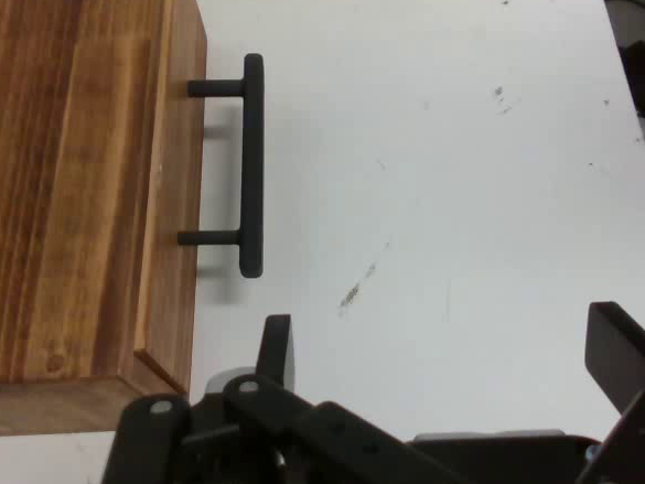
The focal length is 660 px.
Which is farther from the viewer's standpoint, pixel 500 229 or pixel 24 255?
pixel 500 229

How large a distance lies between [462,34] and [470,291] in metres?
0.242

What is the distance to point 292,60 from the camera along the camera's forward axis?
58.0cm

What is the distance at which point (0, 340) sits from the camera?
335mm

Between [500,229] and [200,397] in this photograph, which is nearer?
[200,397]

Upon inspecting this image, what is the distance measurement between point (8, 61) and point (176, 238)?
14.9 cm

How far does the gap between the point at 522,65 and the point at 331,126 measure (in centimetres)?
16.9

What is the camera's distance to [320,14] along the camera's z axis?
60.3 centimetres

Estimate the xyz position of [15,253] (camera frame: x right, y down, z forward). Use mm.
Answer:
(-162, 6, 356)

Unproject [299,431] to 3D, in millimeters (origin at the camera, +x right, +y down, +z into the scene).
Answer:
(-4, 32, 114)

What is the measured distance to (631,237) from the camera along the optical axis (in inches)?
19.15

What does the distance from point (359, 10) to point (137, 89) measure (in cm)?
27.0

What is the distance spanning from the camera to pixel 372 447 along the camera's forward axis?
0.108 m

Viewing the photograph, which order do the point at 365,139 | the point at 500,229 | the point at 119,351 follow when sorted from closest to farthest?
the point at 119,351
the point at 500,229
the point at 365,139

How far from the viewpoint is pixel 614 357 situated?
16.4 cm

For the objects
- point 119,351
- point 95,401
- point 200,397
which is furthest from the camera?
point 200,397

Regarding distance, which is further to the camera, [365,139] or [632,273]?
[365,139]

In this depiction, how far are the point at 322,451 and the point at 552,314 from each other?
389 millimetres

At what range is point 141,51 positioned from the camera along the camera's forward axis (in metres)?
0.420

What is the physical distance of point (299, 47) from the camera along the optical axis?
0.587m

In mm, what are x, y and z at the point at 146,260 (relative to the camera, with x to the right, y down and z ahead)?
(-95, 10, 362)

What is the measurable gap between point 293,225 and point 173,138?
0.118 m

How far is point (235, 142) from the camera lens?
54.5 centimetres
